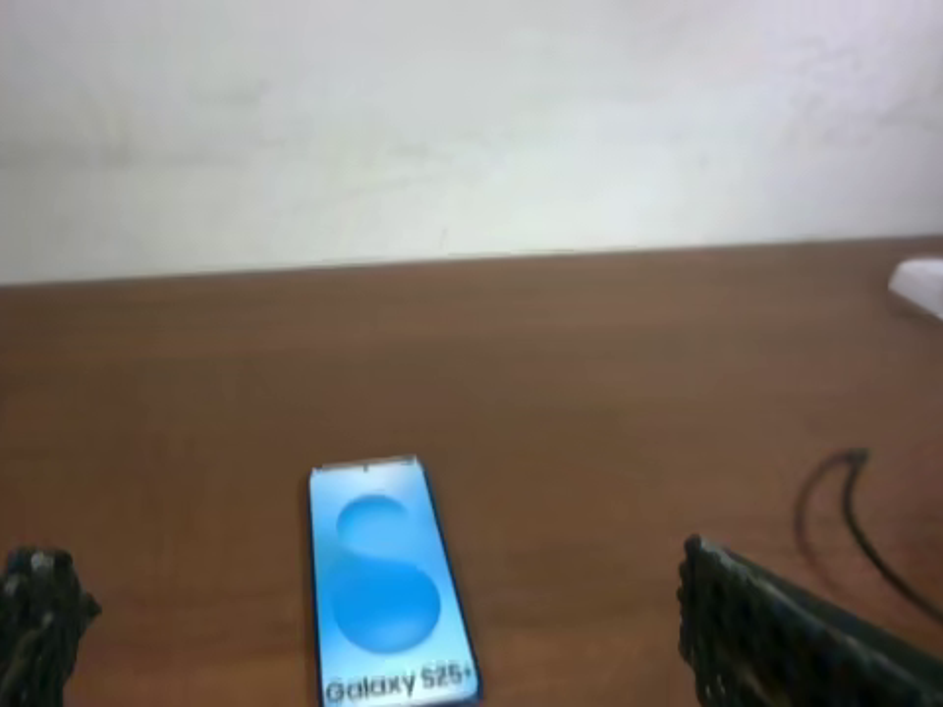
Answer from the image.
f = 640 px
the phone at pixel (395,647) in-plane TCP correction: 0 inches right; 8 inches down.
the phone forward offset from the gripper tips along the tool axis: 6 inches.
